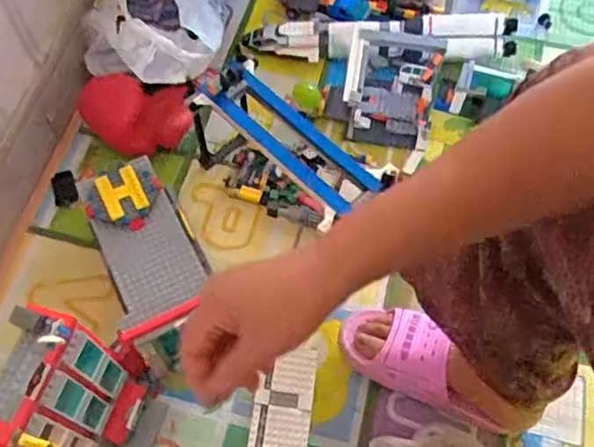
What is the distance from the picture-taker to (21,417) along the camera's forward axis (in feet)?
1.733

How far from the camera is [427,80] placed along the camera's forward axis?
0.948 m

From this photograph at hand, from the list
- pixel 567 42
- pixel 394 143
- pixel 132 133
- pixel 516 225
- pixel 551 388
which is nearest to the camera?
pixel 516 225

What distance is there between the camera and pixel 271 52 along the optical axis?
101.0 cm

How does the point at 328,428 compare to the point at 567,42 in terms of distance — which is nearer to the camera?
the point at 328,428

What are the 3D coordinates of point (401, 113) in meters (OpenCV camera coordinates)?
(0.158, -0.166, 0.946)

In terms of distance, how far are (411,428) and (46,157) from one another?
62.1cm

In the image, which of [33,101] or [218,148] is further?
[218,148]

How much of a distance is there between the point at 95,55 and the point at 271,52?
27.3 centimetres

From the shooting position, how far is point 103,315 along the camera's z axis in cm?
81.5

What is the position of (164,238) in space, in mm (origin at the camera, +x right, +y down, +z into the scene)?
(-157, 17, 744)

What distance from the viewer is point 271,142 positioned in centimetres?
75.1

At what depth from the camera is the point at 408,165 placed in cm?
94.2

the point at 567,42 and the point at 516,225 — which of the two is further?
the point at 567,42

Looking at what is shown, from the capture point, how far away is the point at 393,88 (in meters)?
0.953

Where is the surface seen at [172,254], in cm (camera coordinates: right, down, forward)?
(-14.7, 3.7, 73.8)

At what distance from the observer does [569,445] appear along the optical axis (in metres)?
0.751

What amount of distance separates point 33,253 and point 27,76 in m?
0.241

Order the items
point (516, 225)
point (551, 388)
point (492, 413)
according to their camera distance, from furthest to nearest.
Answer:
point (492, 413) > point (551, 388) > point (516, 225)

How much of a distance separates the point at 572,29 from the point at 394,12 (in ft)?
1.024

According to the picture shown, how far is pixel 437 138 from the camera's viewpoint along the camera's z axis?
3.099 ft

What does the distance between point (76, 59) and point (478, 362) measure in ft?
2.311

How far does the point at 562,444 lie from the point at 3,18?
2.817 feet
